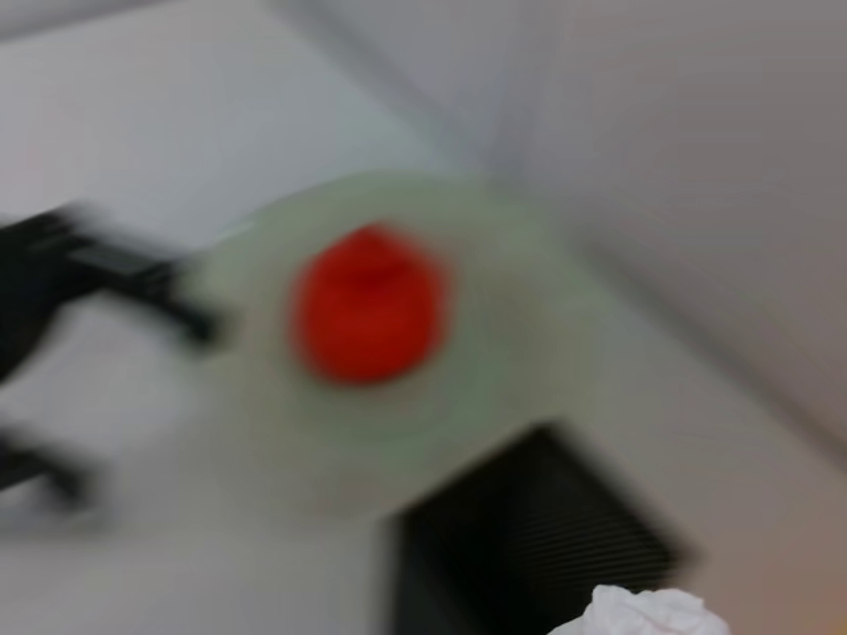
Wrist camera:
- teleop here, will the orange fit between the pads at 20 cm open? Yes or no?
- Yes
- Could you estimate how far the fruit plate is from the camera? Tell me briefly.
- The z-distance from the camera to the fruit plate is 47.5 cm.
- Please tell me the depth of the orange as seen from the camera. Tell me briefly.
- The depth of the orange is 41.6 cm.
